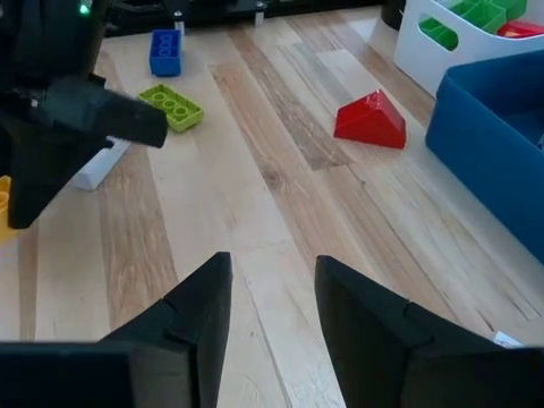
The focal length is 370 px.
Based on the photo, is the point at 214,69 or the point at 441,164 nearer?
the point at 441,164

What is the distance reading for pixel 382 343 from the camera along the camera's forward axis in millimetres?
68

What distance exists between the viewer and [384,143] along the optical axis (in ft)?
1.145

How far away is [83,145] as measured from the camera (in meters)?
0.218

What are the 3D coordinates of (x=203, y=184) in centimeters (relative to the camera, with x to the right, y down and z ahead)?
(-5.7, -1.6, 30.1)

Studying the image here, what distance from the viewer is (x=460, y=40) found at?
355mm

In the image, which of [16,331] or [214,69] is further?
[214,69]

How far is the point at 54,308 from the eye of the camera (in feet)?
0.723

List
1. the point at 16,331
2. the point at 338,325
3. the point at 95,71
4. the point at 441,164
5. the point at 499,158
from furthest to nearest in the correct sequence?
the point at 95,71, the point at 441,164, the point at 499,158, the point at 16,331, the point at 338,325

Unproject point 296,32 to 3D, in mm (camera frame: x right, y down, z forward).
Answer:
(31, -225, 488)

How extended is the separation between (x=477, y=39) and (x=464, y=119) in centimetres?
9.1

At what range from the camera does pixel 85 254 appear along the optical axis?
247mm

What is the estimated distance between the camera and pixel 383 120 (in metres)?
0.334

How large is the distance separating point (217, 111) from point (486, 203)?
25.0cm

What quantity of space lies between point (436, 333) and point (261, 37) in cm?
47.2

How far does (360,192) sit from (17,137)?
0.246m

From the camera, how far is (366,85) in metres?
0.417
